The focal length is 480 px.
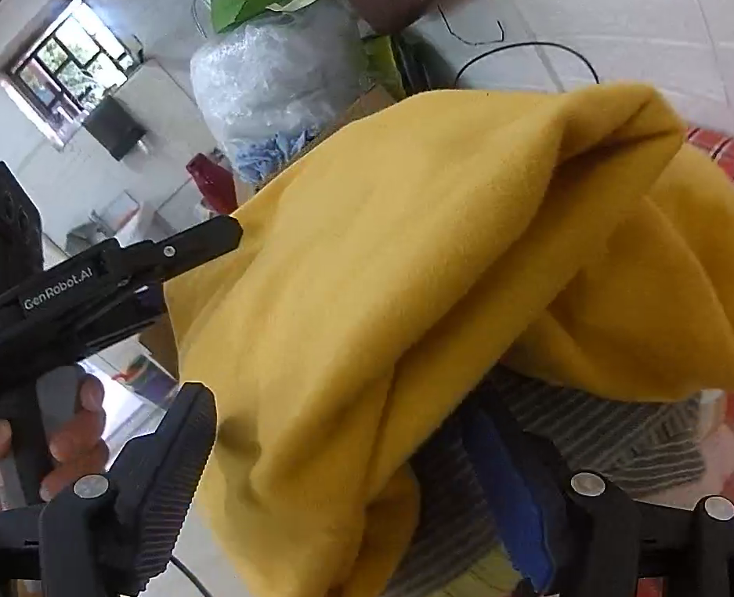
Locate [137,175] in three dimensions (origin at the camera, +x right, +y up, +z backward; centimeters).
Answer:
(-104.0, 54.4, -198.2)

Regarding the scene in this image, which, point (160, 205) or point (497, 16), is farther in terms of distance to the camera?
point (160, 205)

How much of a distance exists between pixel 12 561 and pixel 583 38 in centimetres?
64.3

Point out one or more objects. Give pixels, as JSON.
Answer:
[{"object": "yellow garment", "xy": [463, 279]}]

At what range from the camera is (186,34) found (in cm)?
173.8

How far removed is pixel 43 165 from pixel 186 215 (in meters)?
0.74

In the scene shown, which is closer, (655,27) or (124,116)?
(655,27)

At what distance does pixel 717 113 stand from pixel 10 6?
8.026 ft

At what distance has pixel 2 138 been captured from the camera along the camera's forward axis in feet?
5.50

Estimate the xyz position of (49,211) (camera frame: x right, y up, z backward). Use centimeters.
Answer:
(-147.5, 38.2, -189.1)

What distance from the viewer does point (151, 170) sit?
1991 mm

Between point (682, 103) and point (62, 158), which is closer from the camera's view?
point (682, 103)

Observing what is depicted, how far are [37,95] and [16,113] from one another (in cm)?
13.0

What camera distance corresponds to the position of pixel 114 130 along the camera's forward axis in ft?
6.08

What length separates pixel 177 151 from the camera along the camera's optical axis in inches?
78.46

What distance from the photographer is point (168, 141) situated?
195.9 centimetres

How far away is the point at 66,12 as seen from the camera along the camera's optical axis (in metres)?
1.56

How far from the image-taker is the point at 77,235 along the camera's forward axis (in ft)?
6.51
